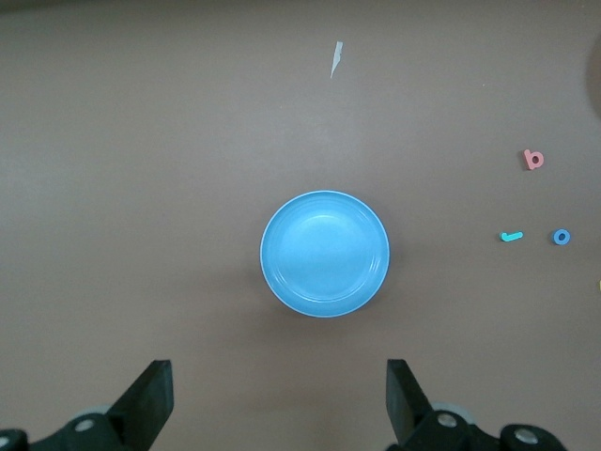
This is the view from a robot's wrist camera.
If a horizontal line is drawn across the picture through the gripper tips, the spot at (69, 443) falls below it.
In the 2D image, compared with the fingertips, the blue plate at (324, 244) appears higher.
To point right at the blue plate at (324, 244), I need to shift 4.2 centimetres to the right and 0.3 centimetres up.
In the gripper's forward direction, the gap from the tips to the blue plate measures 41.0 centimetres.
